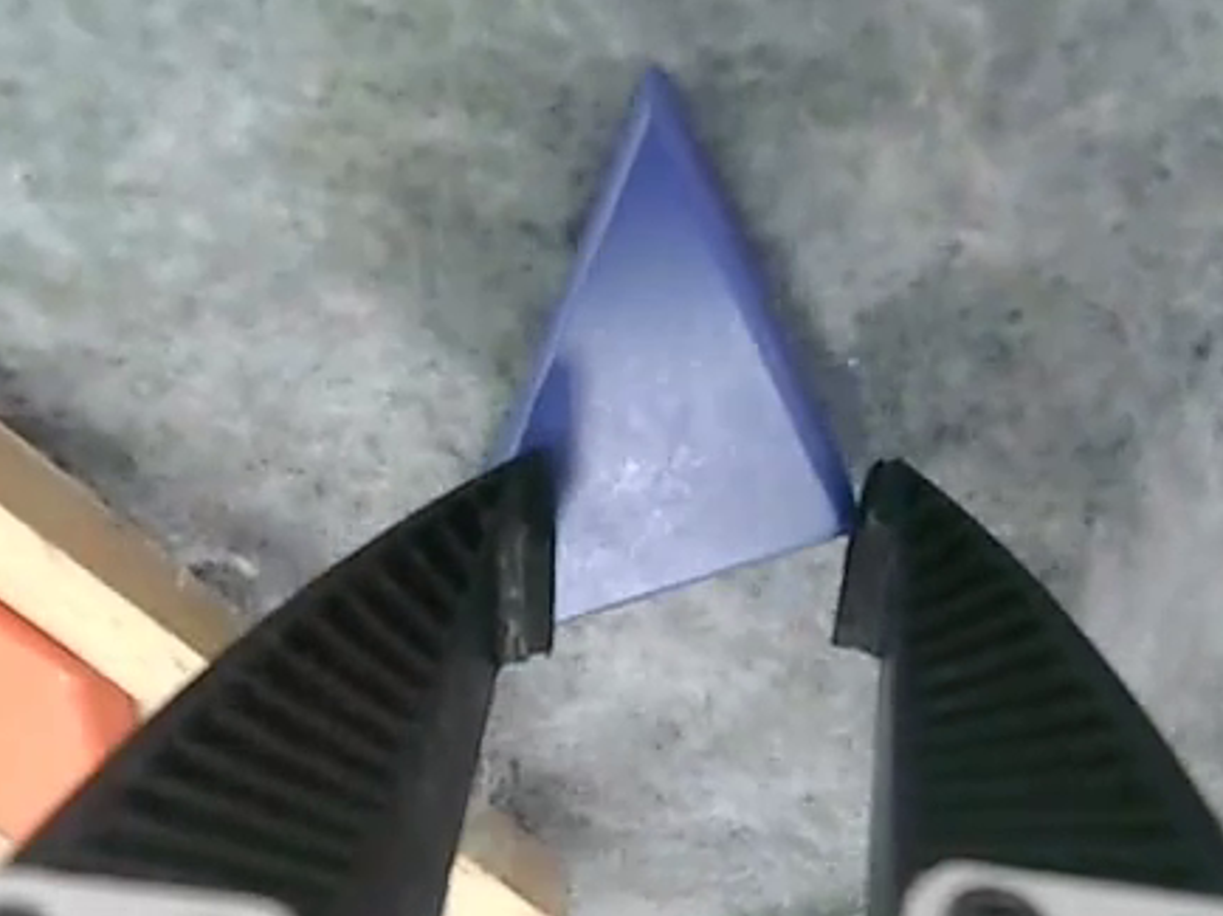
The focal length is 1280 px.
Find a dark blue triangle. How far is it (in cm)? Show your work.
Pixel: (674, 418)
Edges: (524, 391), (765, 295)
Apparent size = √((765 - 524)² + (391 - 295)²) = 259 px
Actual size ≈ 2.4 cm
Depth = focal length · actual size / apparent size = 1280 · 2.4 / 259 = 11.9 cm
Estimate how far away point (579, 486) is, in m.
0.120
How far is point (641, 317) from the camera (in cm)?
11.2
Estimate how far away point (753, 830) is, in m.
0.151
